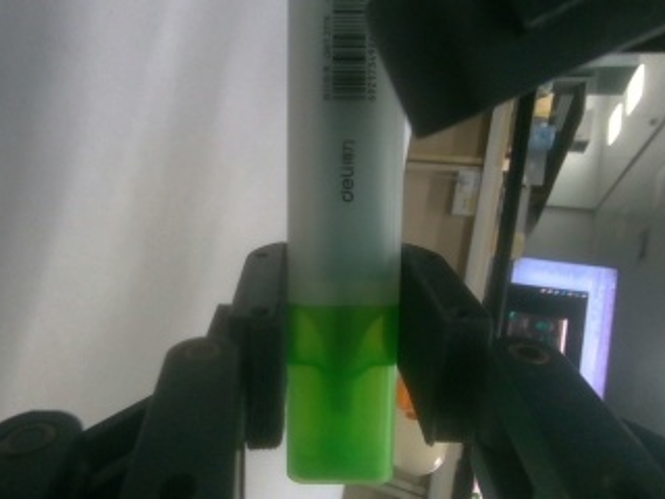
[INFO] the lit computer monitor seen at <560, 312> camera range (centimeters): 208.0
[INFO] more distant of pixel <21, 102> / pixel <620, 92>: pixel <620, 92>
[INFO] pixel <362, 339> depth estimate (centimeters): 7.9
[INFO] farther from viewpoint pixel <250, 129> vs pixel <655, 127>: pixel <655, 127>
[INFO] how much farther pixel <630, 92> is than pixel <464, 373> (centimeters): 339.5
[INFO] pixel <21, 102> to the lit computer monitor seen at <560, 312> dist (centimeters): 227.5
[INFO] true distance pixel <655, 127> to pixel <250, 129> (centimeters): 398.1
